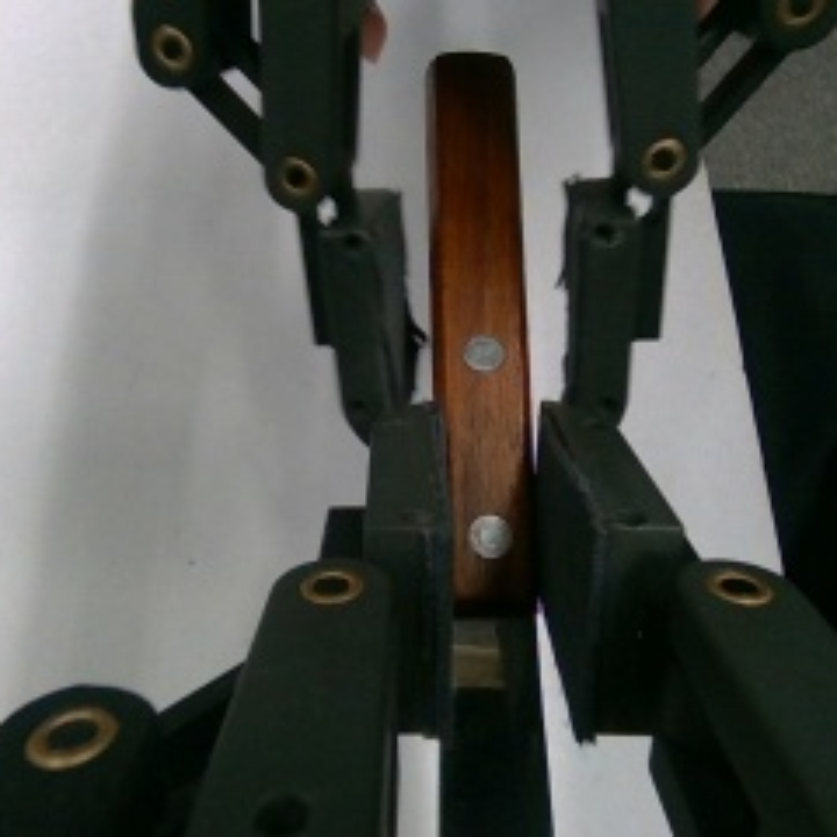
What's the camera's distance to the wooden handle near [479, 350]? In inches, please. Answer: 3.9
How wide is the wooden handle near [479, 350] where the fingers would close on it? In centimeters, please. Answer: 1.2
